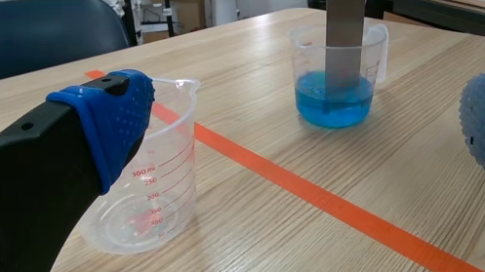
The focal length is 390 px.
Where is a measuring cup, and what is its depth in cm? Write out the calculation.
Pixel: (148, 206)
Edge pixels: (118, 253), (195, 103)
Size in pixels = sqrt((195 - 118)^2 + (253 - 103)^2) = 169 px
Physical size ≈ 10.1 cm
Depth = focal length * physical size / size in pixels = 390 * 10.1 / 169 = 23.3 cm
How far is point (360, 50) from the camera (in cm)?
32.7
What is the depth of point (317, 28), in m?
0.41
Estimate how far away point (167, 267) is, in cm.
22.3
